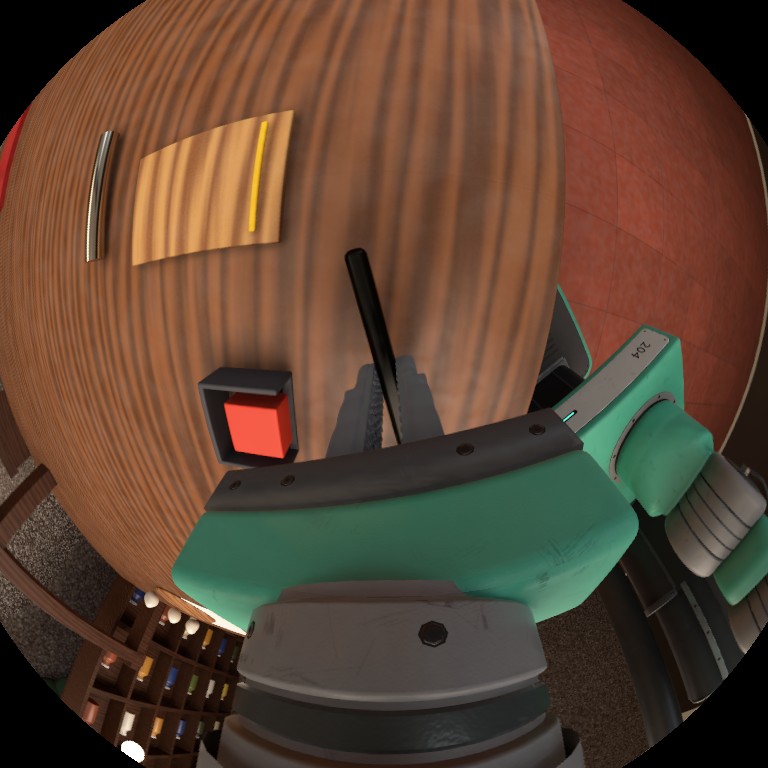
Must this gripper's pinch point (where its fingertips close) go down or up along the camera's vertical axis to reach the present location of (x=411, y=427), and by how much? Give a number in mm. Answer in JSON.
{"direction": "down", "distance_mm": 22}

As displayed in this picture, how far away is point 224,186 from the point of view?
152mm

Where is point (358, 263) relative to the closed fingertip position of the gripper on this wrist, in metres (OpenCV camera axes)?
(-0.018, -0.063, -0.041)

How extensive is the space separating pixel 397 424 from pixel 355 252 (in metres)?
0.116

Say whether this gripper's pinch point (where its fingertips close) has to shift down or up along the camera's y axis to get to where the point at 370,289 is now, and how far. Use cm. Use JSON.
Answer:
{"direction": "up", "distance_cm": 4.9}

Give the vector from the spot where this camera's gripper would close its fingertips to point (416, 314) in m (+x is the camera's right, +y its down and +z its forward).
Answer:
(0.021, -0.048, 0.020)

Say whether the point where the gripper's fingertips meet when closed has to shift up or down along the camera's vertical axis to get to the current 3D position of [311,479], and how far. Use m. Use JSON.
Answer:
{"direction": "down", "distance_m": 0.032}

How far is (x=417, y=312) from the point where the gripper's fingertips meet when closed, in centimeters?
5.8

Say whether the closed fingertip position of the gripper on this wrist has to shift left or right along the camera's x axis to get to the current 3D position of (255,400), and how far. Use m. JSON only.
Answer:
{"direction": "left", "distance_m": 0.110}

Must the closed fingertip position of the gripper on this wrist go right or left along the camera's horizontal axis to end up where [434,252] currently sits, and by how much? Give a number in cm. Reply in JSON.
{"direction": "right", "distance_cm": 3.4}

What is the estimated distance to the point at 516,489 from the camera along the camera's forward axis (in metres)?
0.049

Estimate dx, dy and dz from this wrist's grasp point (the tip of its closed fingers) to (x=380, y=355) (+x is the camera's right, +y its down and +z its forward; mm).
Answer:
(-6, -12, -18)

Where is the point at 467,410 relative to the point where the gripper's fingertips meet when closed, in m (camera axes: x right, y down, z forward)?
(0.072, 0.030, 0.053)

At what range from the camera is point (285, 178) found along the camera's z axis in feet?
0.514

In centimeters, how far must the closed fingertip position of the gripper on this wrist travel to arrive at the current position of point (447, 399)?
7.4

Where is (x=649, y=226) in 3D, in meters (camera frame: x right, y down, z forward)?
(1.346, -0.799, 0.730)

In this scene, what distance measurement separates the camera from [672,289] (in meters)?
0.842

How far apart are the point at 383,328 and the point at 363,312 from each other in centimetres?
1.6

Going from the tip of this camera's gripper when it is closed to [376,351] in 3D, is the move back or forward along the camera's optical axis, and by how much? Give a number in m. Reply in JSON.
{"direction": "back", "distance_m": 0.019}
